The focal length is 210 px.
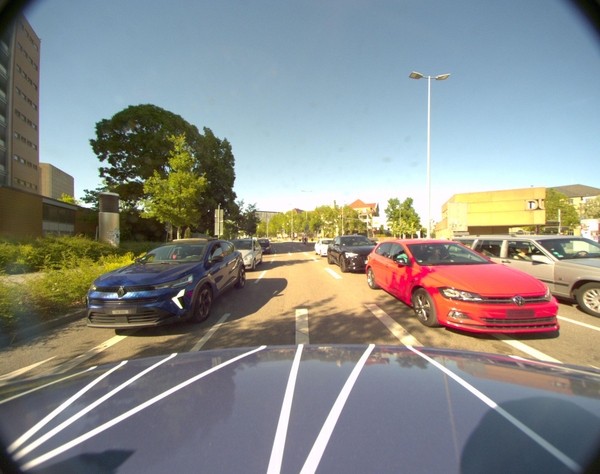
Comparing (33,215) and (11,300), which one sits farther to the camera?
(33,215)

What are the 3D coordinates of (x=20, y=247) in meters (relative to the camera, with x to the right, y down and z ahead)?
(-12.43, 0.35, 9.31)

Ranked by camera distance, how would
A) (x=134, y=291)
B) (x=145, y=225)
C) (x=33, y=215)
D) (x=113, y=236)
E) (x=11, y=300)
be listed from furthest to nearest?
(x=145, y=225) → (x=33, y=215) → (x=113, y=236) → (x=11, y=300) → (x=134, y=291)

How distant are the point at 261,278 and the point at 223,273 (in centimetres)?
396

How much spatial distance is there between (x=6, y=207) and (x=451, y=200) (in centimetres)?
4795

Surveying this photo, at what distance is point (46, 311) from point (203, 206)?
24.9m

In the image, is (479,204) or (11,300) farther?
(479,204)

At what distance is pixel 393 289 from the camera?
455 centimetres

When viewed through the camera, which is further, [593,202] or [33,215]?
[593,202]

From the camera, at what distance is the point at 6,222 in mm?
14299

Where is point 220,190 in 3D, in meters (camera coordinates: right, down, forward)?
(-13.08, -7.87, 34.17)

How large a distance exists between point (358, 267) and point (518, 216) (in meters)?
32.4

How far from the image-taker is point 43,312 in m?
4.15

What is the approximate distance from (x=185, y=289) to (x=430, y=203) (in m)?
15.1

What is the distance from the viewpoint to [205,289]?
4.22 metres

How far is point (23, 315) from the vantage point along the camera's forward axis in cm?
385

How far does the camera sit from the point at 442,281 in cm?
338

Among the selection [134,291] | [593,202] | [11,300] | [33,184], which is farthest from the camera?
[593,202]

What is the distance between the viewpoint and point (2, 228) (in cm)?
1399

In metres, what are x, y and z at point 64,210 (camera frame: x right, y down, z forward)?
(-23.57, -2.84, 21.00)

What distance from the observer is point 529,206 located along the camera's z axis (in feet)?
88.9

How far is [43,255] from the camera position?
957 cm

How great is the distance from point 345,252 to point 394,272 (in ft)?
14.4
